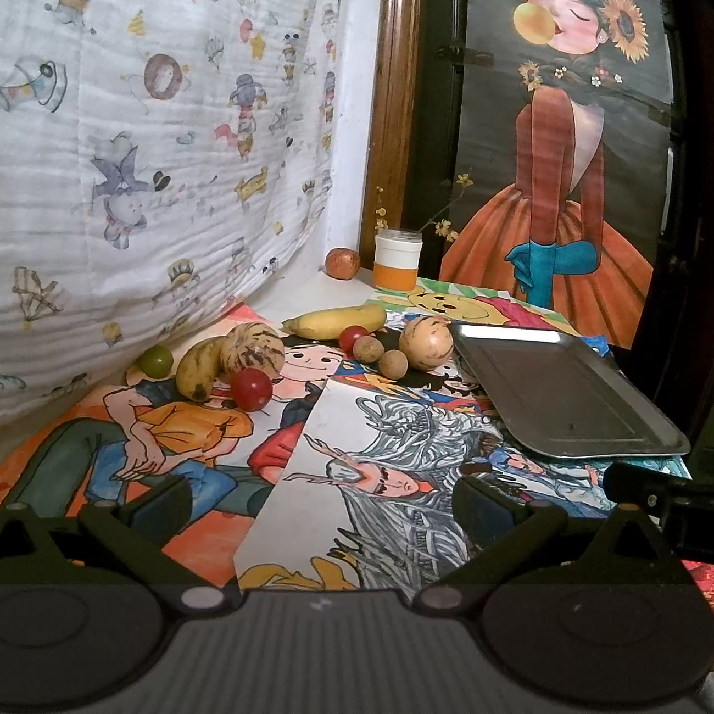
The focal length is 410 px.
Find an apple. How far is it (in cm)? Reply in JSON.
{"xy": [343, 262], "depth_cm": 71.7}
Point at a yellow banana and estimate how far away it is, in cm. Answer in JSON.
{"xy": [335, 322], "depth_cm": 43.2}
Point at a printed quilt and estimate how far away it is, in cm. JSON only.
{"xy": [71, 193], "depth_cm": 17.4}
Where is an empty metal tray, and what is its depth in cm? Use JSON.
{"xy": [565, 396], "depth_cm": 36.5}
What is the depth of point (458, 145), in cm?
81.4
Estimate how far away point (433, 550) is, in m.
0.178
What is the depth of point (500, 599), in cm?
5.5
